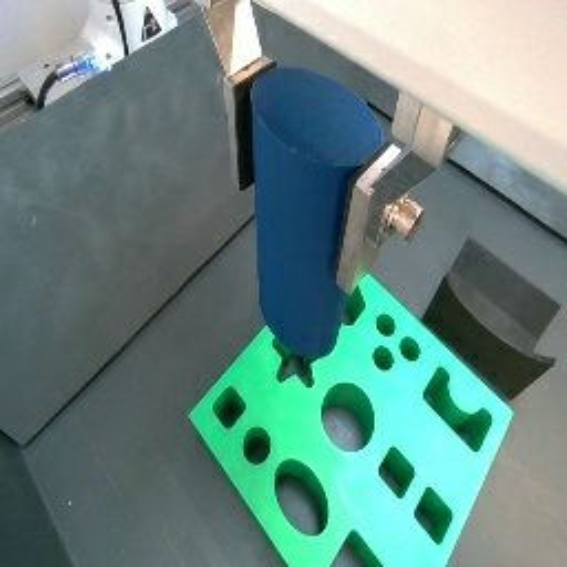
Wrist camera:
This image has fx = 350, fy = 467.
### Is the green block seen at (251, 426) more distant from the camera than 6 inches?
yes

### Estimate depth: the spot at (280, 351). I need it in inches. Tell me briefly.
It's 15.3 inches away.

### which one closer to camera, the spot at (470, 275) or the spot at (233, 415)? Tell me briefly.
That would be the spot at (233, 415).

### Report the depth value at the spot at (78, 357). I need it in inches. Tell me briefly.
About 15.3 inches from the camera.

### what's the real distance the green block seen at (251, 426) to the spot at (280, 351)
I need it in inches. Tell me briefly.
~3.0 inches

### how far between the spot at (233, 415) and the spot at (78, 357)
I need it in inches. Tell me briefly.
~7.2 inches

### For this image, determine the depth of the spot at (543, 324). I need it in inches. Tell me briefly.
Maybe 16.7 inches.

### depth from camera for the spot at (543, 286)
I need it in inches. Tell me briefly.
The camera is 18.6 inches from the spot at (543, 286).

